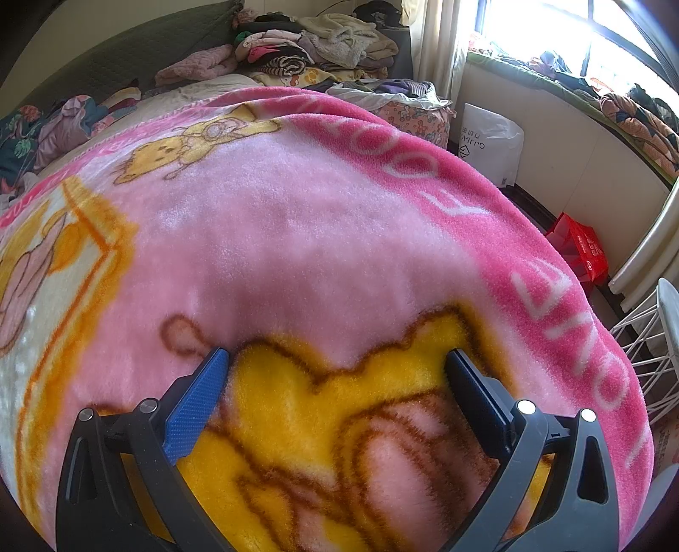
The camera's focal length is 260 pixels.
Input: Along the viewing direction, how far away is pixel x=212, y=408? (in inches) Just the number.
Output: 3.1
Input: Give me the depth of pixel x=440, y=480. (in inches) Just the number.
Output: 2.6
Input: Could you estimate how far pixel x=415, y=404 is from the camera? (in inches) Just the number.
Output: 3.3
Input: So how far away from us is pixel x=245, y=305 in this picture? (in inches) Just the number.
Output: 4.3
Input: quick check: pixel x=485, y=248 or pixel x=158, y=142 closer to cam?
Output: pixel x=485, y=248
